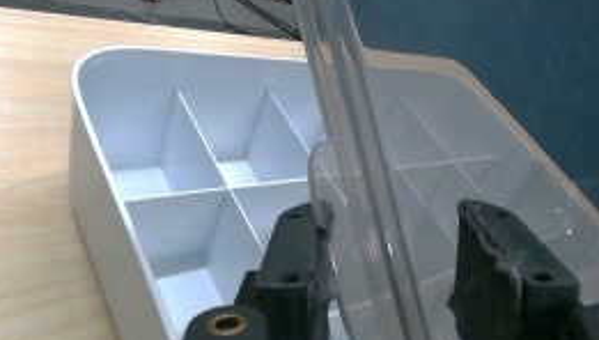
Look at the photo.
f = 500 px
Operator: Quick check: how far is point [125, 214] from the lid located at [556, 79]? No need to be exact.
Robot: 181 millimetres.
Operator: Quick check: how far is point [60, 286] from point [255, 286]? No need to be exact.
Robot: 204 millimetres.
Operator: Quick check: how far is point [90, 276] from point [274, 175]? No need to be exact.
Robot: 124 millimetres.
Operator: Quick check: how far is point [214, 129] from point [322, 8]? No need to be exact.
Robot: 231 millimetres.
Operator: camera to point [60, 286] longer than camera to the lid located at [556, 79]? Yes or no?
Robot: Yes.
